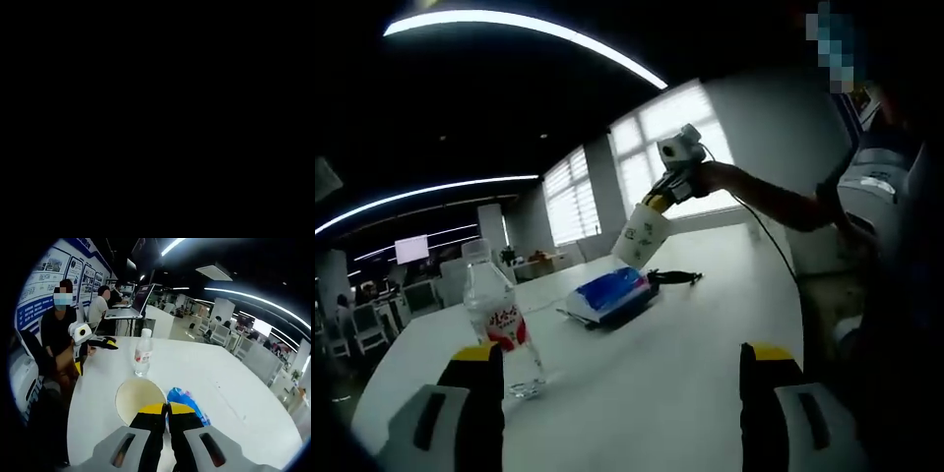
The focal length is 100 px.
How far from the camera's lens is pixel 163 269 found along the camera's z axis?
338.9 centimetres

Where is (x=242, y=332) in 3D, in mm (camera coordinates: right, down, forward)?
(2624, -841, 2735)

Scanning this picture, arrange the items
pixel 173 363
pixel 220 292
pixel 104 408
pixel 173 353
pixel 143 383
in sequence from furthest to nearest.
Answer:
pixel 220 292
pixel 173 353
pixel 173 363
pixel 104 408
pixel 143 383

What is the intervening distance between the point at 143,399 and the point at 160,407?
1.45 inches

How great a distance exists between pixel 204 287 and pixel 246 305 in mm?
2193

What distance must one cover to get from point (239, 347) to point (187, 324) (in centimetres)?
311.5

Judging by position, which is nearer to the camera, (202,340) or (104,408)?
(104,408)

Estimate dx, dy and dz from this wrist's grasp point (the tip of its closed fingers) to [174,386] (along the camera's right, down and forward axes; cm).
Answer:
(2.3, 5.8, 25.3)

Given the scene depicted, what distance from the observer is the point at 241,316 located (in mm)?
2714

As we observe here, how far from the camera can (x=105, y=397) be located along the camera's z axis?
264 millimetres

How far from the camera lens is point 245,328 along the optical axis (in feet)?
8.485

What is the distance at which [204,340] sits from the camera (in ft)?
10.640

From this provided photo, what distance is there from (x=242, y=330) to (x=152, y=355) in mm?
3588

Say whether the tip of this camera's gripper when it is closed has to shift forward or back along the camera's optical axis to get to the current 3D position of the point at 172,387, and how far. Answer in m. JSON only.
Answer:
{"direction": "forward", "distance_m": 0.250}

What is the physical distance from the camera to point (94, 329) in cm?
144.1

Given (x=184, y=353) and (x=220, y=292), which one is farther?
(x=220, y=292)

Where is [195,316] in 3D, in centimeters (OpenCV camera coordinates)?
(155.3, -208.4, 484.7)

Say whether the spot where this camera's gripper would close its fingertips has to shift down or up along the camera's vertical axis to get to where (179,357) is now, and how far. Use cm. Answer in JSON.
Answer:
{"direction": "up", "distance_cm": 5.2}

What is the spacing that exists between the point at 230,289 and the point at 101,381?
488.7 cm

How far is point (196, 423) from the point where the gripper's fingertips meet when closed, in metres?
0.062

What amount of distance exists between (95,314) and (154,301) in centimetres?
447.5

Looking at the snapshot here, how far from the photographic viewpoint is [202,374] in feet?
1.615

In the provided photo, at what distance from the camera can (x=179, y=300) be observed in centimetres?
487.4

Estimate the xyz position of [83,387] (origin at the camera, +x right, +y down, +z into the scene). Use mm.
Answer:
(-279, 103, 259)

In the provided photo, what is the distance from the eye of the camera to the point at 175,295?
483.5 cm

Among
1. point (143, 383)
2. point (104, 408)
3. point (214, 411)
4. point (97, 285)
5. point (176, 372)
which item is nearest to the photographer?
point (143, 383)

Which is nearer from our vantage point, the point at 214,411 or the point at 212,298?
the point at 214,411
